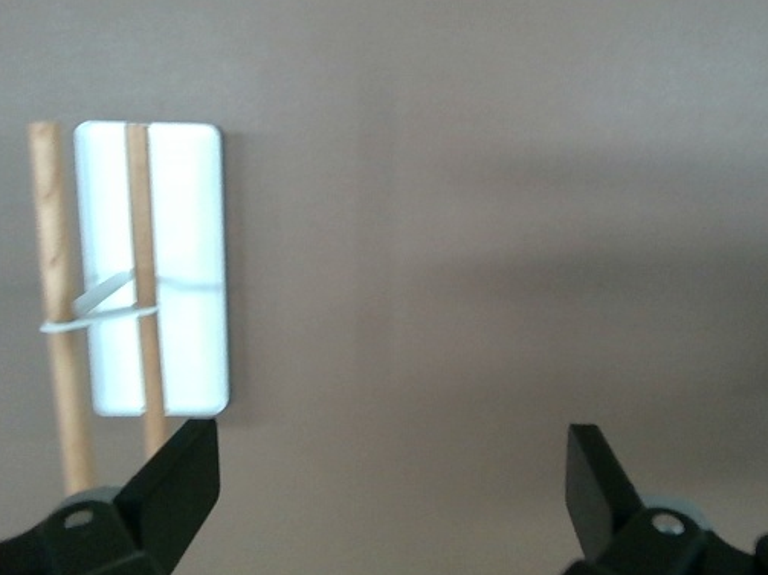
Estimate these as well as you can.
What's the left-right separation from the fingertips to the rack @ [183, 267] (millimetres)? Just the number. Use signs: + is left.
189

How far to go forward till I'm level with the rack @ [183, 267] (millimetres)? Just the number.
312

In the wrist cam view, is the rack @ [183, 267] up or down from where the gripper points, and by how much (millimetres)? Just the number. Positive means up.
8

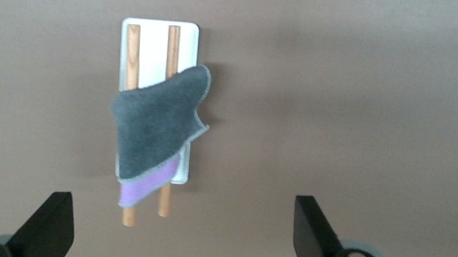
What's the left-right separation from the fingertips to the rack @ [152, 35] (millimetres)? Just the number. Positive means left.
68

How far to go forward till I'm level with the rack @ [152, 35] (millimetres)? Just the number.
371

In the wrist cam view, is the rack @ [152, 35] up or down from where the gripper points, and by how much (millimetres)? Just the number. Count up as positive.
84

